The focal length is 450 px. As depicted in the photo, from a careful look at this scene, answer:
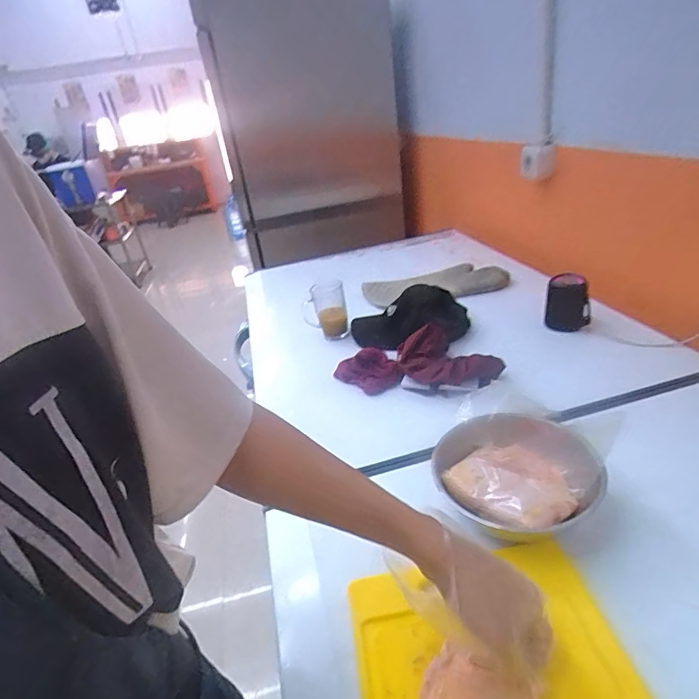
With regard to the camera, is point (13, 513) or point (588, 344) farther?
point (588, 344)

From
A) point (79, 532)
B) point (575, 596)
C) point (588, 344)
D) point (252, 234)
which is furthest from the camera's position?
point (252, 234)

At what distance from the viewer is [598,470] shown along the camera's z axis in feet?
1.732

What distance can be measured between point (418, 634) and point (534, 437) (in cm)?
28.3

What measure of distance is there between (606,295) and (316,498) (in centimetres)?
143.9

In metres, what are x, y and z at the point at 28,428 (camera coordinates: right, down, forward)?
(-0.149, 0.036, 0.208)

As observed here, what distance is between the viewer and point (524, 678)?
378 mm

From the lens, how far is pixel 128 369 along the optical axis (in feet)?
0.929

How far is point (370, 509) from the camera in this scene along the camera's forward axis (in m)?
0.395

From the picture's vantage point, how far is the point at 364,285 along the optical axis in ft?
4.258

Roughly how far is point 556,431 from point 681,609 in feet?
0.712

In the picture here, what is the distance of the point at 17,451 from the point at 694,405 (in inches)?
34.64

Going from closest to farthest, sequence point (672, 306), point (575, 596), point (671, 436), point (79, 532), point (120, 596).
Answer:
point (79, 532)
point (120, 596)
point (575, 596)
point (671, 436)
point (672, 306)

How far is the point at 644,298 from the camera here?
1442 mm

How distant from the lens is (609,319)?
1013 millimetres

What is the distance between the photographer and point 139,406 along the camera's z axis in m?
0.294

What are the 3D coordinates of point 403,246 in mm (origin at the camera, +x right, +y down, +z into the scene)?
(196, -375, 1636)

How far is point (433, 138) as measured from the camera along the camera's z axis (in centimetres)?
179.6

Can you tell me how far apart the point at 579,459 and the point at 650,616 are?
17.2cm

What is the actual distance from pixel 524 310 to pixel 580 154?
0.403 metres

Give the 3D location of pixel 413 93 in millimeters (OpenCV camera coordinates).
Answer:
(251, -1010, 1765)

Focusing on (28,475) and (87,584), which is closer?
(28,475)

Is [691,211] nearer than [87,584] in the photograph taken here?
No
